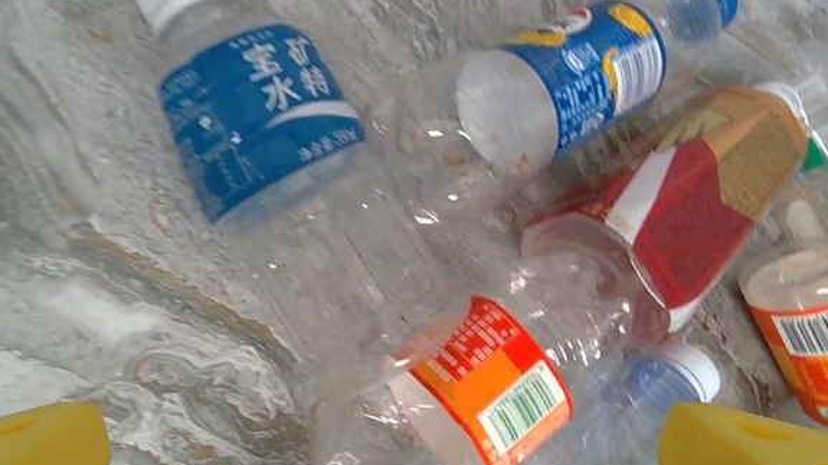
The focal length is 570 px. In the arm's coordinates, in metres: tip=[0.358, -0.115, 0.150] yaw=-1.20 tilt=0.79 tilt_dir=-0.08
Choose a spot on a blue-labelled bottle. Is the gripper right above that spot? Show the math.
Blue-labelled bottle: at (259, 114)
Where the gripper would land: (239, 396)
Offset right in the image ~ -0.010 m (measured parallel to the ground, though from here the point appears right of the landing spot)
Offset up in the image ~ 0.084 m
Image right, in the arm's axes = (cos(yaw), sin(yaw)) = (cos(-1.20), sin(-1.20)) = (0.362, -0.932)
Image up, in the arm's axes = (-sin(yaw), cos(yaw)) = (0.932, 0.362)
Move = offset right * image right + offset up * image up = -0.010 * (0.362, -0.932) + 0.084 * (0.932, 0.362) = (0.075, 0.040) m
Goal = tip + move = (0.358, -0.115) + (0.075, 0.040) = (0.433, -0.075) m
Length of the move = sqrt(0.075**2 + 0.040**2) = 0.085 m
Lined up (within 0.02 m)? 0.085 >= 0.02, so no
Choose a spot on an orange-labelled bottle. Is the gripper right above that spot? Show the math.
Orange-labelled bottle: at (483, 386)
Where the gripper would land: (239, 396)
Offset right in the image ~ 0.070 m
Offset up in the image ~ 0.004 m
Image right, in the arm's axes = (cos(yaw), sin(yaw)) = (cos(-1.20), sin(-1.20)) = (0.362, -0.932)
Image up, in the arm's axes = (-sin(yaw), cos(yaw)) = (0.932, 0.362)
Move = offset right * image right + offset up * image up = 0.070 * (0.362, -0.932) + 0.004 * (0.932, 0.362) = (0.029, -0.064) m
Goal = tip + move = (0.358, -0.115) + (0.029, -0.064) = (0.387, -0.179) m
Length of the move = sqrt(0.029**2 + (-0.064)**2) = 0.070 m
Lined up (within 0.02 m)? 0.070 >= 0.02, so no
